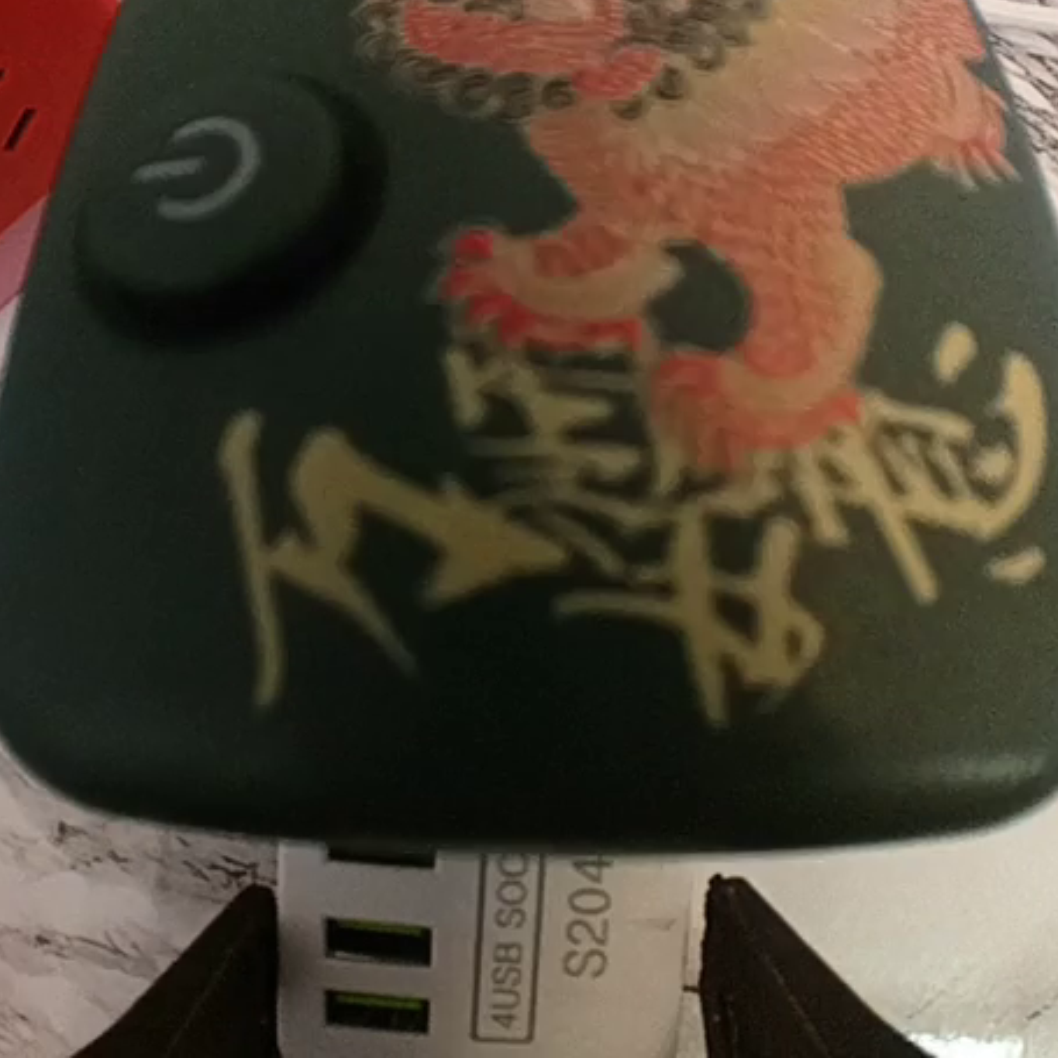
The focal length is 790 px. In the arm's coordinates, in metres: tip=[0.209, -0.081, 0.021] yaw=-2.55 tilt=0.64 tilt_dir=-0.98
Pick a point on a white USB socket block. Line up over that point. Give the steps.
White USB socket block: pixel (512, 954)
Going straight down, the gripper lands at: (496, 925)
Offset right in the picture ≈ 0.002 m
Offset up in the picture ≈ 0.001 m
Picture right, in the arm's axes = (cos(yaw), sin(yaw)) = (cos(-2.55), sin(-2.55)) = (-0.830, -0.558)
Picture up, in the arm's axes = (-sin(yaw), cos(yaw)) = (0.558, -0.830)
Move = offset right × picture right + offset up × picture up = 0.002 × (-0.830, -0.558) + 0.001 × (0.558, -0.830) = (-0.001, -0.002) m
New position = tip + move = (0.209, -0.081) + (-0.001, -0.002) = (0.208, -0.083) m
Distance to move = √((-0.001)² + (-0.002)²) = 0.002 m
Lined up already (within 0.02 m)? 0.002 < 0.02, so yes
